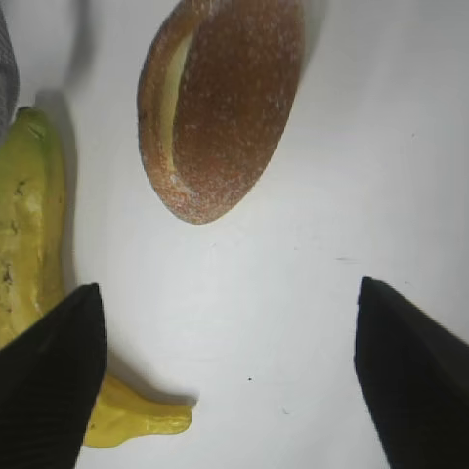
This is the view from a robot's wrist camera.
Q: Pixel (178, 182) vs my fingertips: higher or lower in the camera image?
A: Pixel (178, 182) is higher in the camera image.
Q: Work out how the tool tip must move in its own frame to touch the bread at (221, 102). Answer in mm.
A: The TCP reaches the bread at (221, 102) after a tool-frame translation of 1 millimeter to the left, 34 millimeters up and 102 millimeters forward.
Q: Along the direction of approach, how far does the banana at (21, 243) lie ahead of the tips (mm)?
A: Estimated 128 millimeters.
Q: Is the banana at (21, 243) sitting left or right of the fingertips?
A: Left.
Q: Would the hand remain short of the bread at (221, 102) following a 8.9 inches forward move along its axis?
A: No.
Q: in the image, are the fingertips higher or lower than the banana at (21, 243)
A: In the image, the fingertips appear lower than the banana at (21, 243).
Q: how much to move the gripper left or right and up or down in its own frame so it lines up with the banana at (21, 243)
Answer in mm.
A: It's 107 millimeters to the left and 45 millimeters down.
